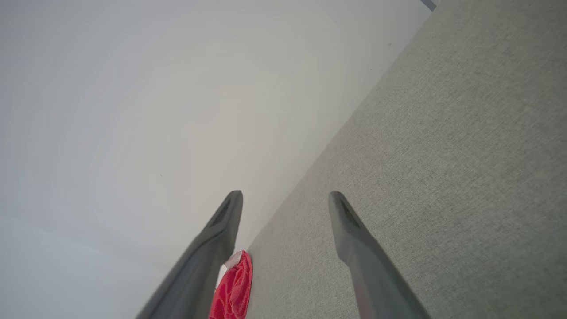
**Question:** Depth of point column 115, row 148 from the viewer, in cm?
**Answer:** Around 66.1 centimetres

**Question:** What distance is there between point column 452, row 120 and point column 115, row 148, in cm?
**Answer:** Around 81.0 centimetres

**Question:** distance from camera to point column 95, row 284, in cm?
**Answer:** Around 105.2 centimetres

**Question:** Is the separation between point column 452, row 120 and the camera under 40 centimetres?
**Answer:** Yes

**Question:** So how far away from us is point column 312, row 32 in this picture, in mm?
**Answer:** Around 499 millimetres

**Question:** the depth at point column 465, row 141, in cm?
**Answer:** Around 16.8 centimetres

